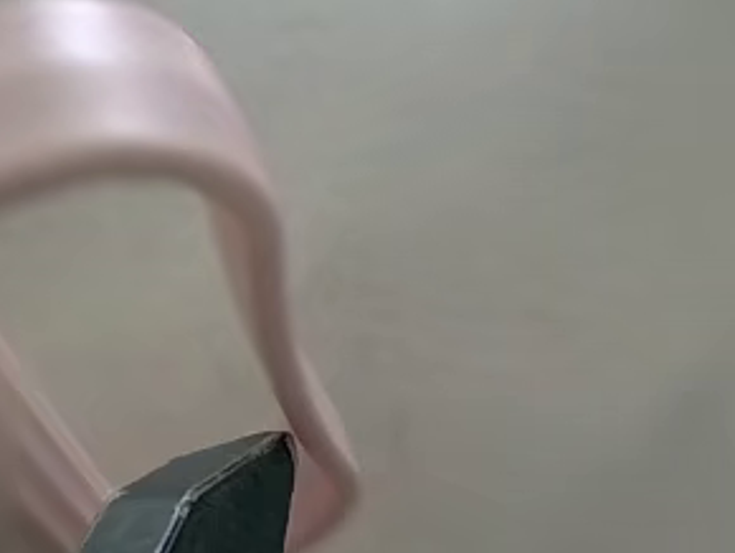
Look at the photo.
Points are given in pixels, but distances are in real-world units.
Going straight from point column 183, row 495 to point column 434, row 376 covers 3 in.
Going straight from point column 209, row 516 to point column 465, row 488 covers 3 in.
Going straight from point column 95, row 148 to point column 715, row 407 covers 4 in.
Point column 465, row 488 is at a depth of 6 in.
